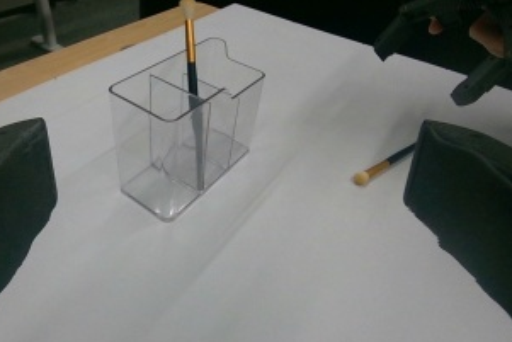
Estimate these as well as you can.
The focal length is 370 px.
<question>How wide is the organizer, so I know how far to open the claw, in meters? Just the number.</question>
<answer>0.146</answer>
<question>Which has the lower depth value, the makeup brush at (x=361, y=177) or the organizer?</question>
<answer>organizer</answer>
